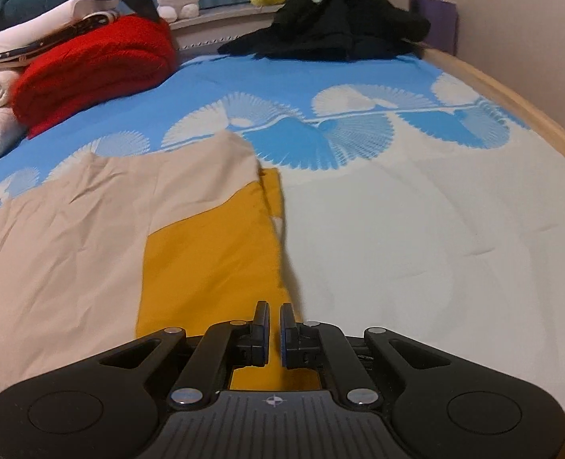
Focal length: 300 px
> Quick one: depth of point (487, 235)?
Somewhere near 29.9 centimetres.
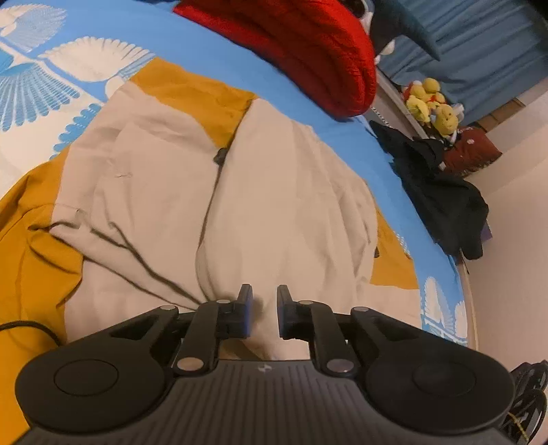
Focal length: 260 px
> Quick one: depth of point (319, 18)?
Somewhere near 39.6 centimetres.
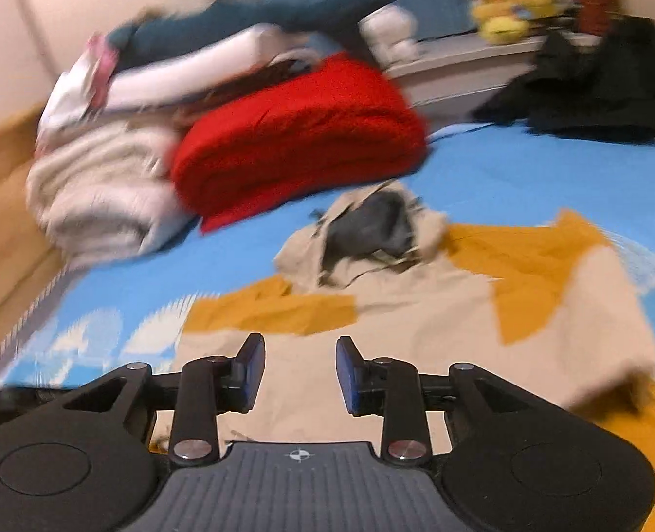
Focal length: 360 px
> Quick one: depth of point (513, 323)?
Somewhere near 35.2 centimetres.
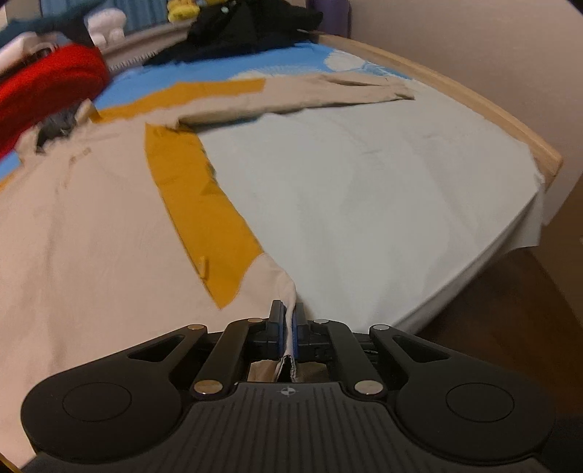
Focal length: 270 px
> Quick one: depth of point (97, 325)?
Somewhere near 21.0 centimetres.
